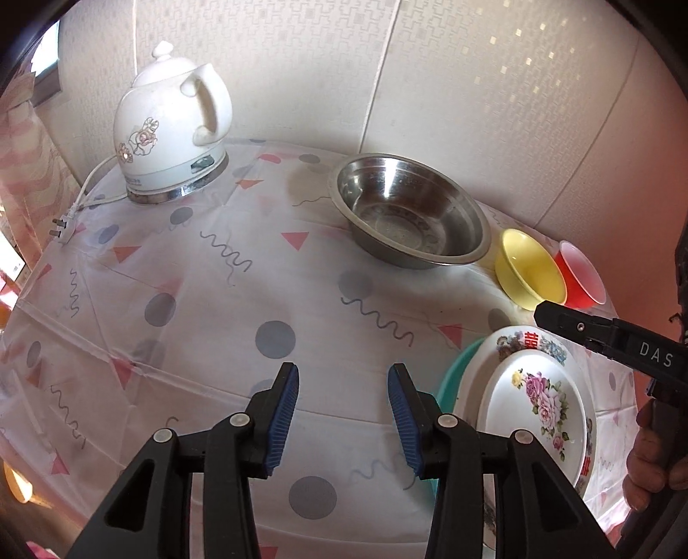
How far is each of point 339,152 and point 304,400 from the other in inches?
14.11

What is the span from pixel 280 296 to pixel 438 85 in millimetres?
347

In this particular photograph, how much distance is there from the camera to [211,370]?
0.17 m

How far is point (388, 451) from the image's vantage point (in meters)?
0.16

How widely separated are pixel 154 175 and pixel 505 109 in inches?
18.82

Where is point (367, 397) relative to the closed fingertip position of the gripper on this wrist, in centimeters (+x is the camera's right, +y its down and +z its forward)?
(1.8, 3.5, 5.0)

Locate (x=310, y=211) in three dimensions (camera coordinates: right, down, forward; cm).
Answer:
(-3.4, -9.6, 27.3)

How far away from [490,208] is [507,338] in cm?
29.1

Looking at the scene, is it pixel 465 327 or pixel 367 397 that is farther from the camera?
pixel 465 327

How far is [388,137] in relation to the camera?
13.33 inches

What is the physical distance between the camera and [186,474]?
0.196 feet

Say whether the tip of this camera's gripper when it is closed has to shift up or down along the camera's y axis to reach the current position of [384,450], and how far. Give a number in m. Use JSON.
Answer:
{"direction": "down", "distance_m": 0.069}

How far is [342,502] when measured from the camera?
0.14 m

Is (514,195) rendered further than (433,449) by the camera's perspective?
Yes

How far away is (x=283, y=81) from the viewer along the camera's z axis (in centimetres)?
26.6

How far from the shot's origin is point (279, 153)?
332mm

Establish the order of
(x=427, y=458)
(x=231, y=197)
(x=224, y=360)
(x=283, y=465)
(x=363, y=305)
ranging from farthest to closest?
1. (x=231, y=197)
2. (x=363, y=305)
3. (x=224, y=360)
4. (x=283, y=465)
5. (x=427, y=458)

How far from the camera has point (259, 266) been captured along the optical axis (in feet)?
0.73

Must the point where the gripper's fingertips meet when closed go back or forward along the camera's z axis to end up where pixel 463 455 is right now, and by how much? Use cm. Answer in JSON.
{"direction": "back", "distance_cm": 7.2}

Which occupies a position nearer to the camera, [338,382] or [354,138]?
[338,382]

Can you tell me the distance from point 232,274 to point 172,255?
0.231ft

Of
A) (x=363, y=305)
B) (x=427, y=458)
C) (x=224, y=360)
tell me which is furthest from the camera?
(x=363, y=305)

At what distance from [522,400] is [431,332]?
110 mm

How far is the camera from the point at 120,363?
5.86 inches

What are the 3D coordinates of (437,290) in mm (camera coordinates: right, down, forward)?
(93, -10, 247)

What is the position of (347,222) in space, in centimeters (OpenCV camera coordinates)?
(0.5, -8.3, 27.4)

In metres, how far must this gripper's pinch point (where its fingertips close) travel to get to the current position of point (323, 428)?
0.06
